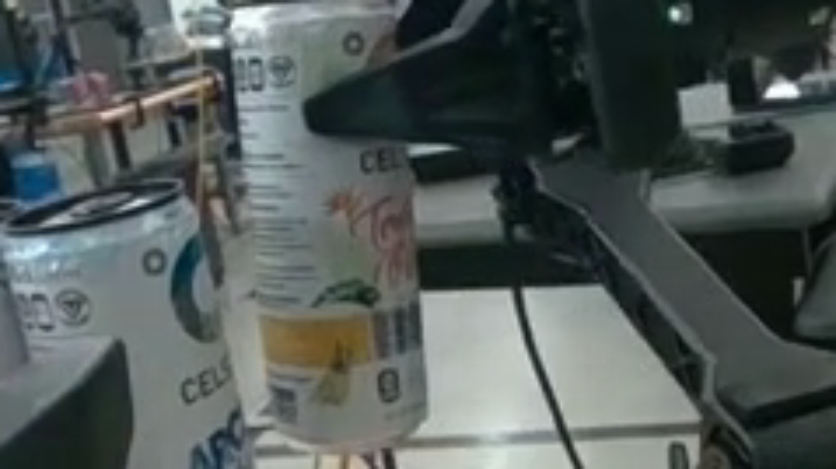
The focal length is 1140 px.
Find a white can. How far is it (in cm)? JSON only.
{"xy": [330, 183], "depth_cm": 37.1}
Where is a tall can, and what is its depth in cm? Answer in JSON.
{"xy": [110, 274], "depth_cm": 31.4}
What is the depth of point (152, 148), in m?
4.96
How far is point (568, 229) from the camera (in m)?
0.64
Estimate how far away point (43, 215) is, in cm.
34.3
